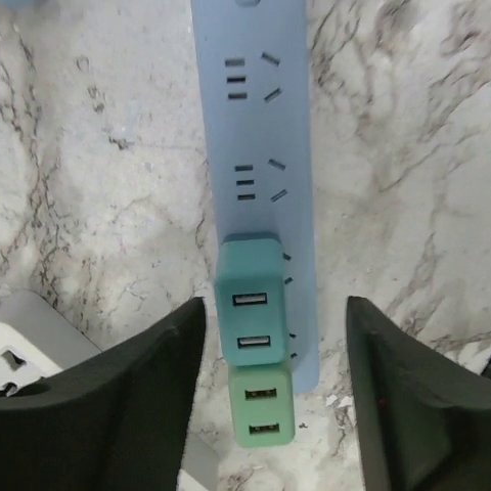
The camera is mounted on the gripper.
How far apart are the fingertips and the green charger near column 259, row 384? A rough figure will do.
~4 cm.
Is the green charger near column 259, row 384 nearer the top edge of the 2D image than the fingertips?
No.
